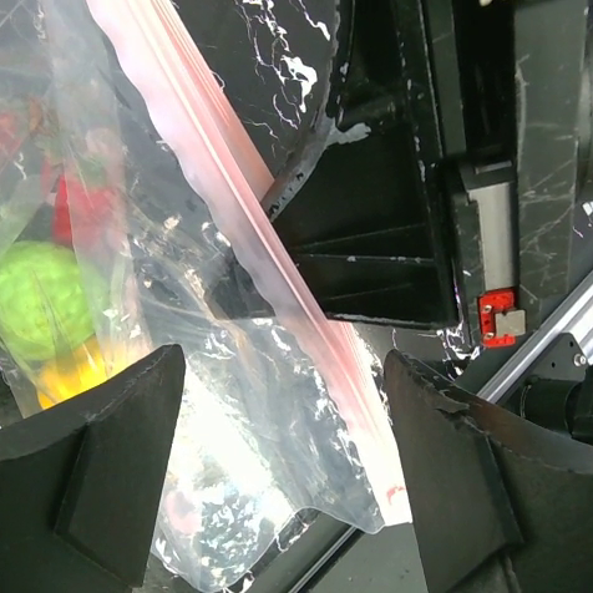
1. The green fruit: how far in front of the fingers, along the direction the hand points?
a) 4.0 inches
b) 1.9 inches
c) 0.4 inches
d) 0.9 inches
a
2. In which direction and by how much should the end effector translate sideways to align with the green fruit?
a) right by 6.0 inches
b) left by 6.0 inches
b
